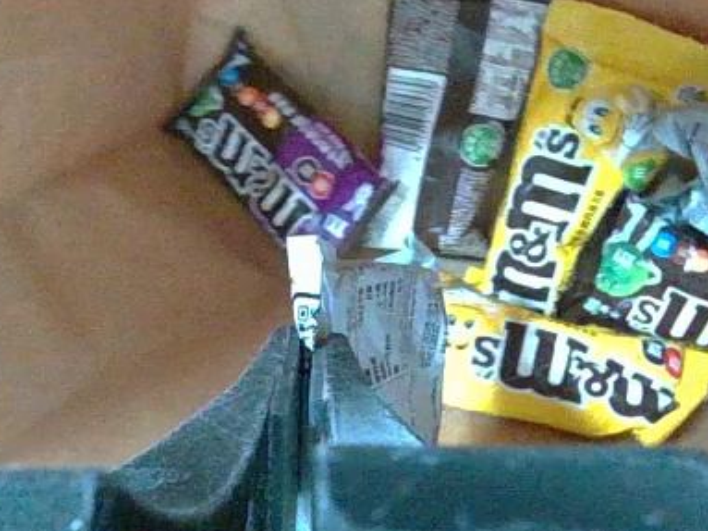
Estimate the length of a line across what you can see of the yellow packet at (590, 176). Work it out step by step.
True span ≈ 11.1 cm
Edges: (543, 311), (646, 22)
Apparent span = √((646 − 543)² + (311 − 22)²) = 307 px
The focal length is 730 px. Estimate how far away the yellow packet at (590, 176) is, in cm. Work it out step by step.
Depth = focal length × true span / apparent span = 730 × 11.1 / 307 = 26.4 cm
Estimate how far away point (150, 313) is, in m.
0.288
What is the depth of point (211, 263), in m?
0.313
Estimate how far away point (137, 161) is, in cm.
31.7
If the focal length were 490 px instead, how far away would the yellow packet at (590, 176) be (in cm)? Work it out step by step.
Depth = focal length × true span / apparent span = 490 × 11.1 / 307 = 17.7 cm
